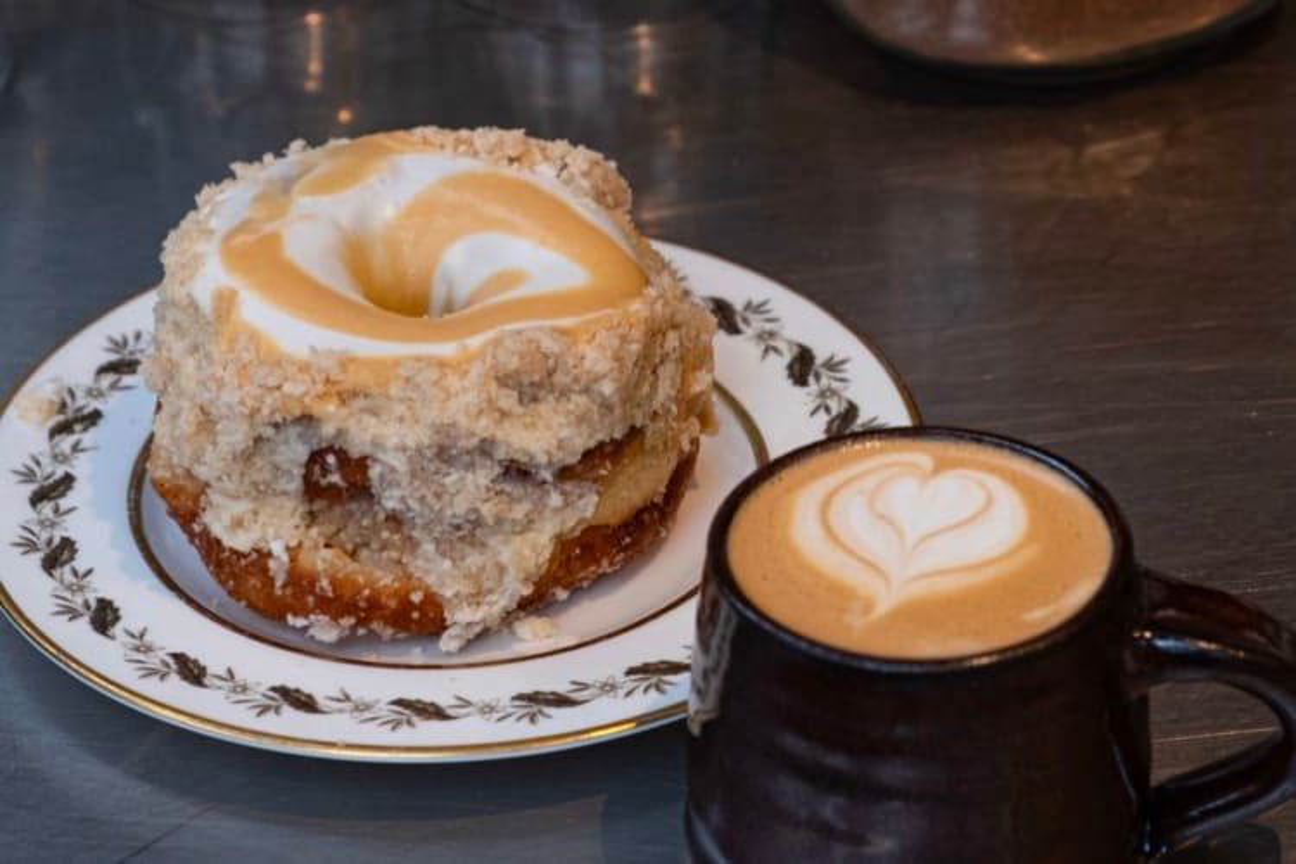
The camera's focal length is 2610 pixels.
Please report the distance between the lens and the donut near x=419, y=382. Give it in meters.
0.450 m, roughly.
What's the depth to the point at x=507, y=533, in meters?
I'd say 0.465 m.
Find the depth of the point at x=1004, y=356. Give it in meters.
Looks like 0.580 m.
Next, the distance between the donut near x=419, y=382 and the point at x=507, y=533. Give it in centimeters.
I'd say 3.4 cm.
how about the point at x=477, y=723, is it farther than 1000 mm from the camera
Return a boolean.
false
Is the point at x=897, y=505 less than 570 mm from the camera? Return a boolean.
true
